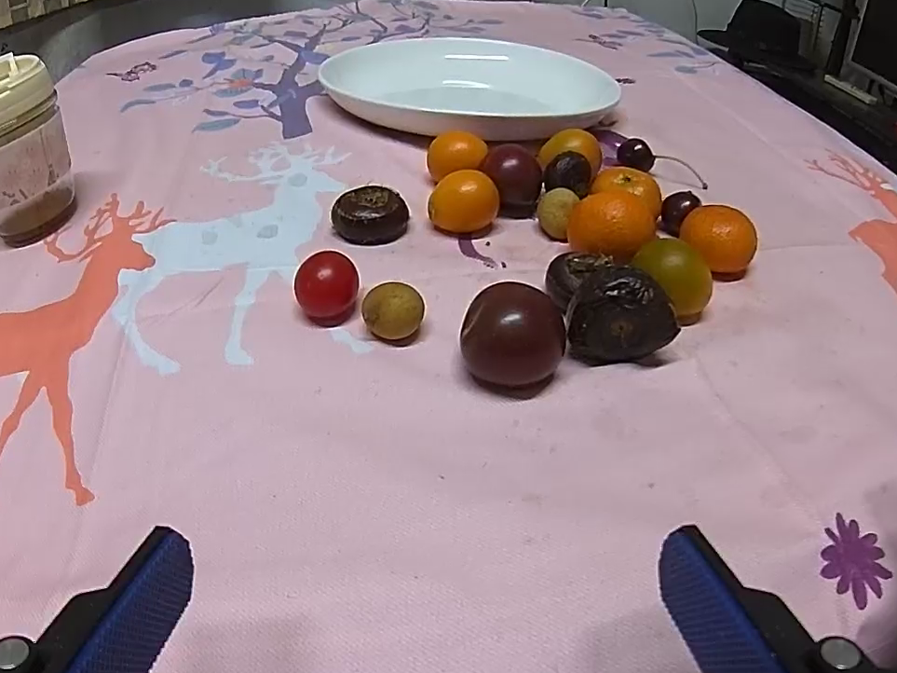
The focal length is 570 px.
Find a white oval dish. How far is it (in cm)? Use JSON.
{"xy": [424, 86], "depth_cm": 48.4}
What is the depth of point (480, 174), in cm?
29.7
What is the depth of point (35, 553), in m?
0.168
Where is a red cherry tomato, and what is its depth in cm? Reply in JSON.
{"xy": [326, 283], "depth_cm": 24.4}
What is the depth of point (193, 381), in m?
0.229
